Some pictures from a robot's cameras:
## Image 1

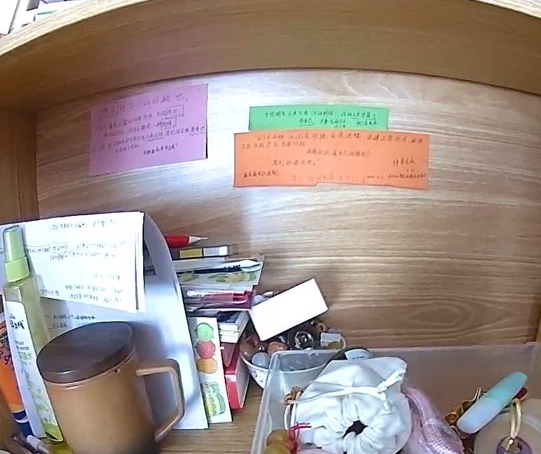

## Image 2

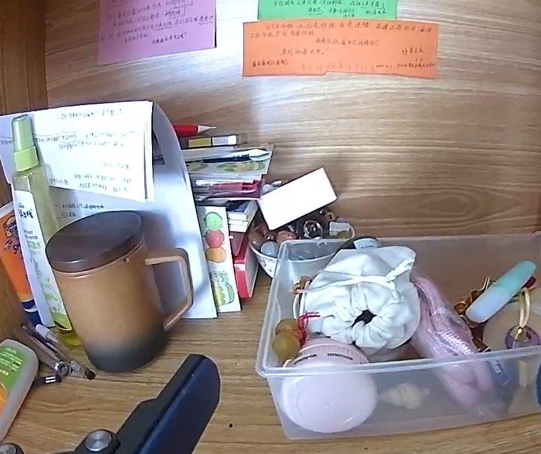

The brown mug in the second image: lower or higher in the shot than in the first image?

Higher.

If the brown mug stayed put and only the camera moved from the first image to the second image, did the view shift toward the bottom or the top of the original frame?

The bottom.

